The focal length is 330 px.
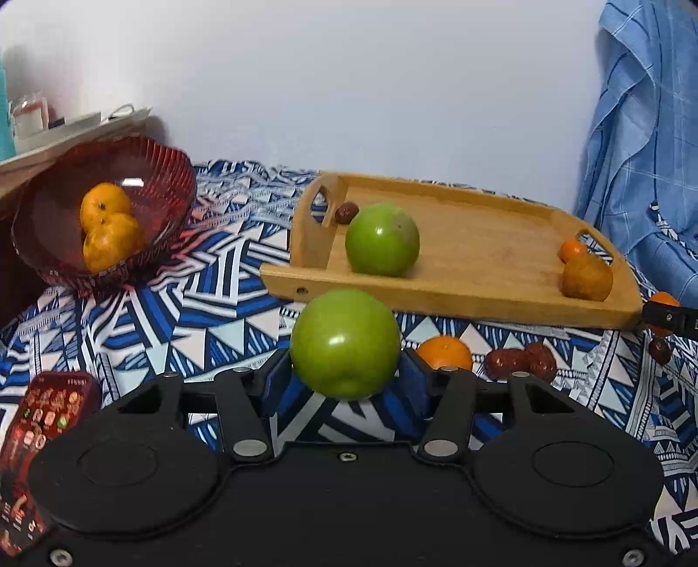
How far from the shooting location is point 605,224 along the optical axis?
1.749ft

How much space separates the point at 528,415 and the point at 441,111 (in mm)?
600

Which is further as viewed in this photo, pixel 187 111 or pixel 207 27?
pixel 187 111

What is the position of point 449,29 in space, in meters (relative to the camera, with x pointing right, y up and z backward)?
(0.186, 0.449, -0.447)

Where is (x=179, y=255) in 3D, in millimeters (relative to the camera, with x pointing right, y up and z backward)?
(-167, 20, -293)

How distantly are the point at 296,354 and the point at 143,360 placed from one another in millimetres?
134

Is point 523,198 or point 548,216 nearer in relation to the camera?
point 548,216

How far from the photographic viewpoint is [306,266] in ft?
0.785

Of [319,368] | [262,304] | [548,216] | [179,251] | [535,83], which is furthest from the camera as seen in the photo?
[535,83]

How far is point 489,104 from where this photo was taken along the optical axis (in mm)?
526

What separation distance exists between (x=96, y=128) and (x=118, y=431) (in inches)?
19.61

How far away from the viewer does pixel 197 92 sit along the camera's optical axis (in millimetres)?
506

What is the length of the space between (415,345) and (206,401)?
0.152 meters

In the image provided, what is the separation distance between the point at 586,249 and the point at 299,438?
0.345 meters

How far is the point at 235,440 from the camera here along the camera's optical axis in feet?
0.206

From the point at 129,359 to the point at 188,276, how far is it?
9.8 centimetres

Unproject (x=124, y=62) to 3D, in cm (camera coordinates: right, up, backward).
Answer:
(-46.2, 44.1, -44.0)

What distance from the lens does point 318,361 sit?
0.394 ft

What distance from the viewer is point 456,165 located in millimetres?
599

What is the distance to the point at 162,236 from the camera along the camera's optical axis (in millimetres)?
257

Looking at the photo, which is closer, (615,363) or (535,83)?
(615,363)

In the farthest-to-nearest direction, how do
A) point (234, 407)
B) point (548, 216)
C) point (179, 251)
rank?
1. point (548, 216)
2. point (179, 251)
3. point (234, 407)

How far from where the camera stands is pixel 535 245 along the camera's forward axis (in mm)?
340
